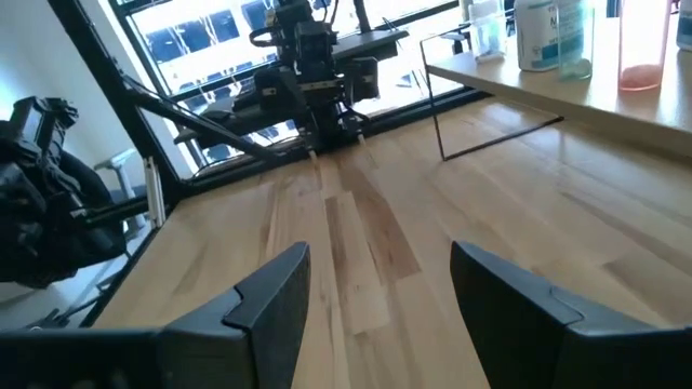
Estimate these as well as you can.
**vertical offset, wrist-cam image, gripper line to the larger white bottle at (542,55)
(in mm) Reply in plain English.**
The TCP, moving up or down in the tool frame to center on the larger white bottle at (542,55), needs to go 64 millimetres up.

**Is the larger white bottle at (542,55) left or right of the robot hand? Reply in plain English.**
To line up with the larger white bottle at (542,55), the gripper must shift right.

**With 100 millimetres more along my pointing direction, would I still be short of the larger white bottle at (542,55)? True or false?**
True

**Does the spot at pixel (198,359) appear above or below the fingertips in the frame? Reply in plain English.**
The spot at pixel (198,359) appears below the fingertips in the frame.

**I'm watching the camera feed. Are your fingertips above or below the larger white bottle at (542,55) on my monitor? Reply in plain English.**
The fingertips appear below the larger white bottle at (542,55) in the image.

